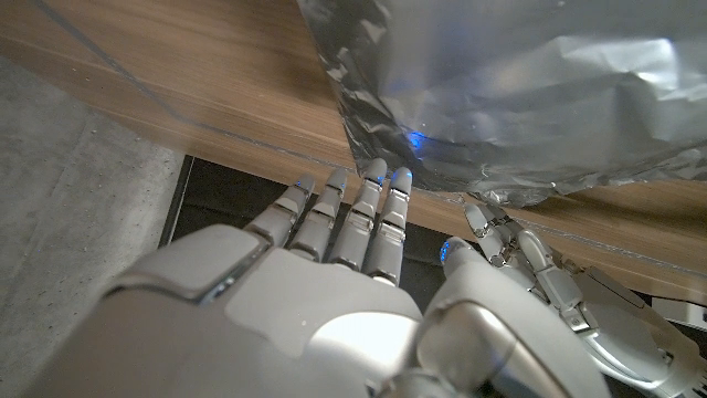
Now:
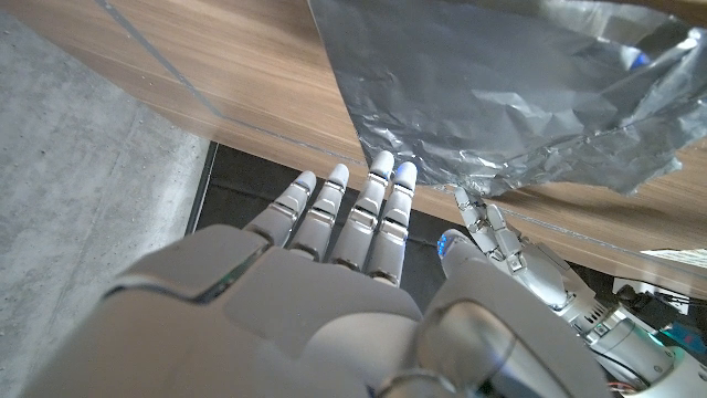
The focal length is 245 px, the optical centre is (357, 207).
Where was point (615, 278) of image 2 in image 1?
[653, 297]
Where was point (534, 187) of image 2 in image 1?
[588, 190]
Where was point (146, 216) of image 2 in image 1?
[104, 243]
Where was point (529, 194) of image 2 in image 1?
[578, 200]
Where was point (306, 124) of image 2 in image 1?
[282, 121]
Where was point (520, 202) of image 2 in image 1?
[562, 213]
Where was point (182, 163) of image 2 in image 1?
[152, 180]
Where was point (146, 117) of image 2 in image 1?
[101, 127]
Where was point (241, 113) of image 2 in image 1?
[202, 112]
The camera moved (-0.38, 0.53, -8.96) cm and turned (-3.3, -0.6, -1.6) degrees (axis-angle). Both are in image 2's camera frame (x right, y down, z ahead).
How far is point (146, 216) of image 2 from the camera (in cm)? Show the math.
Match in image 1: (104, 243)
Lens distortion: small
Corrected for the turn = (104, 243) rotated by (3.3, 0.6, 1.6) degrees = (110, 221)
Shift in x = 110 − 146 = -36 px
Pixels from centre = 110 − 357 = -247 px
Depth = (focal length × move right − pixels from centre × move ahead) ÷ shift = (245 × (-0.38) − (-247) × (-8.96)) ÷ (-36) = (-93.1 − 2213.12) ÷ (-36) = -2306.22 ÷ (-36) = 64.1 cm
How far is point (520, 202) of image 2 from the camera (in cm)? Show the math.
Match in image 1: (562, 213)
Lens distortion: small
Corrected for the turn = (562, 213) rotated by (3.3, 0.6, 1.6) degrees = (566, 205)
Shift in x = 566 − 520 = 46 px
Pixels from centre = 566 − 357 = 209 px
Depth = (focal length × move right − pixels from centre × move ahead) ÷ shift = (245 × (-0.38) − 209 × (-8.96)) ÷ 46 = (-93.1 − (-1872.64)) ÷ 46 = 1779.54 ÷ 46 = 38.7 cm
